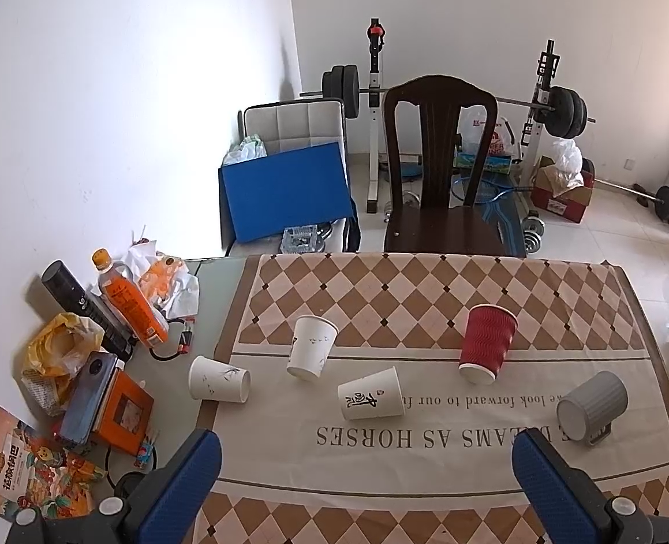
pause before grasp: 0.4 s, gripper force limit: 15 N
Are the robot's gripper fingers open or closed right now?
Wide open
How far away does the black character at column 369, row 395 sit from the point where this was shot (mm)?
474
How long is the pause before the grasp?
The pause before the grasp is 0.4 s.
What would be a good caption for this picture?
Several cups are scattered across a diamond-patterned tablecloth, with a chair and weights behind the table.
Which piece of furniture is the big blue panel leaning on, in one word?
Chair
